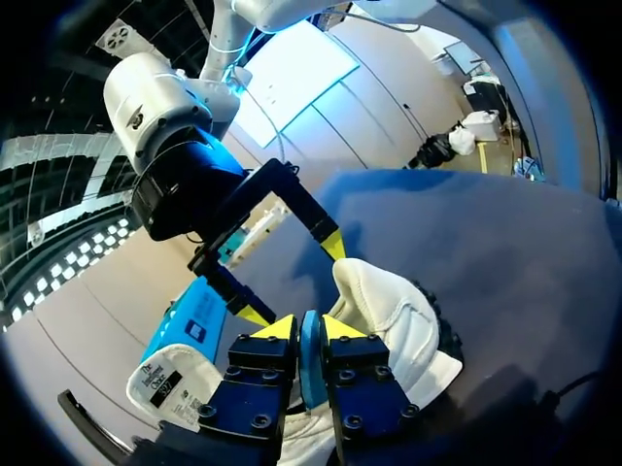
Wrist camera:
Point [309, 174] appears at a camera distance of 2.083 metres.
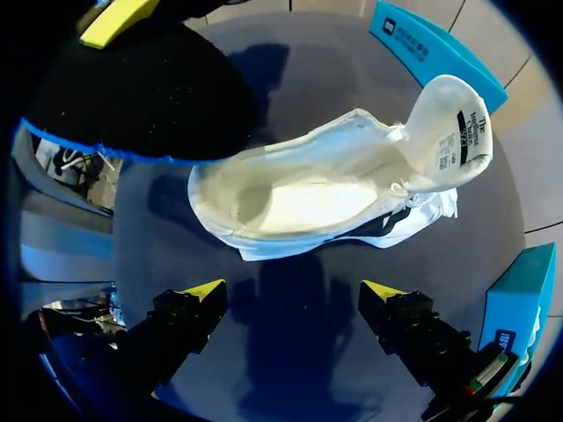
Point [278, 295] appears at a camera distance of 0.190 metres.
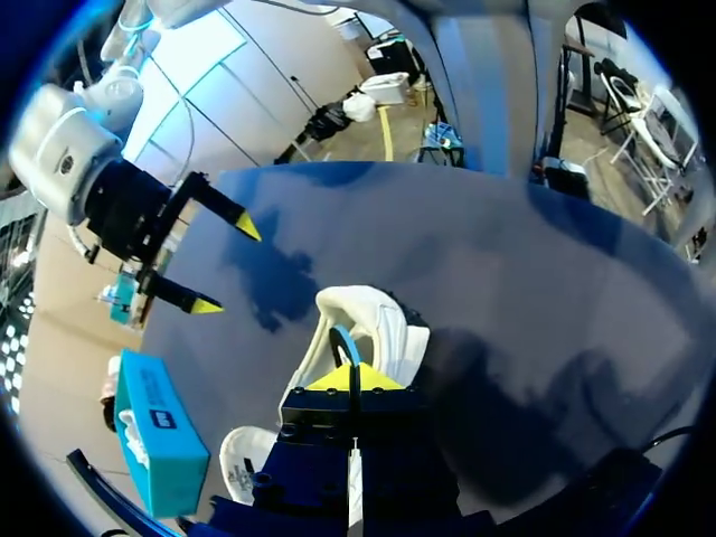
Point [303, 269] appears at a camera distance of 0.358 metres.
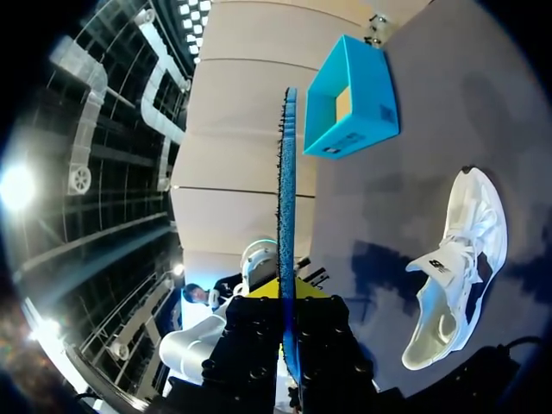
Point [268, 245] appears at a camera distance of 0.347 metres.
